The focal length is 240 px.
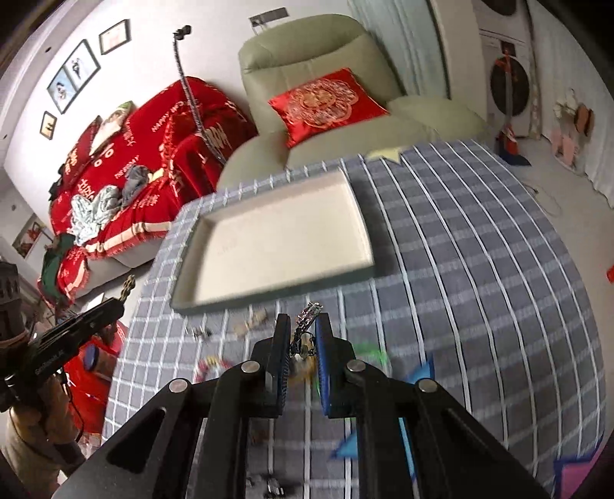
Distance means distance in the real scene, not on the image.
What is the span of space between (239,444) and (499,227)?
0.364 m

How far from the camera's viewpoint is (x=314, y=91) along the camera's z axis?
816 mm

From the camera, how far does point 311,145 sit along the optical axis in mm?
773

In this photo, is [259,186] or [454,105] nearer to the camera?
[259,186]

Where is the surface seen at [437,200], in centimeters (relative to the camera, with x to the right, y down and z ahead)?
(20.8, -9.3, 30.8)

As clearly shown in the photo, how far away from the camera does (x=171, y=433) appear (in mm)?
41

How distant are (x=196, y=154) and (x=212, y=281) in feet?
2.420

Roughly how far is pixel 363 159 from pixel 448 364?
39.7 centimetres

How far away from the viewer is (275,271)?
1.067 ft

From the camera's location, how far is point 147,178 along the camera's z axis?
130.2cm

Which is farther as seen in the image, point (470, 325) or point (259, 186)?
point (259, 186)

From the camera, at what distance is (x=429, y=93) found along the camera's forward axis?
0.787 meters

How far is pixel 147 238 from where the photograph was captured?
1.083 m

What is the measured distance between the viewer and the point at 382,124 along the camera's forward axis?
685 millimetres

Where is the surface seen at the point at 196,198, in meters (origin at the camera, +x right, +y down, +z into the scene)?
(-0.470, -0.286, 0.965)

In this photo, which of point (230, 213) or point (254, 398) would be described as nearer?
point (254, 398)

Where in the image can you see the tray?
(288, 240)

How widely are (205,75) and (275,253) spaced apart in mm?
1673
